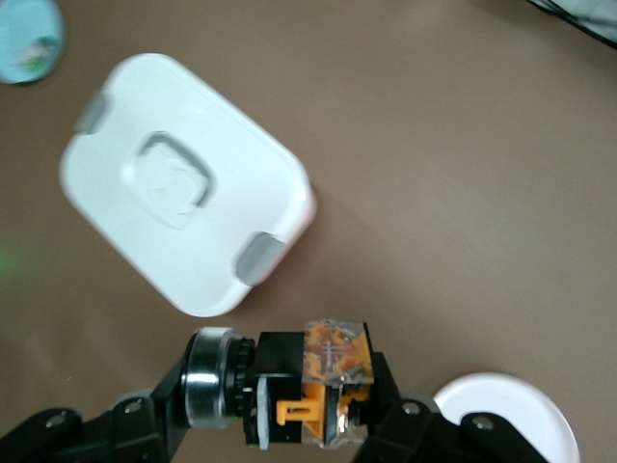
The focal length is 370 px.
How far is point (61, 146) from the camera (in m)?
0.726
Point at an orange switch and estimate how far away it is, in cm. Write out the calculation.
Position in the image: (332, 371)
Edges: (311, 432), (351, 323)
Span in the image = √((351 - 311)² + (432 - 323)²) = 116 px
Actual span ≈ 4.2 cm
Distance from the camera = focal length · actual span / span in the image = 370 · 4.2 / 116 = 13.4 cm
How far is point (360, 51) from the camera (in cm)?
56.7
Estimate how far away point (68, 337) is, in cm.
70.7
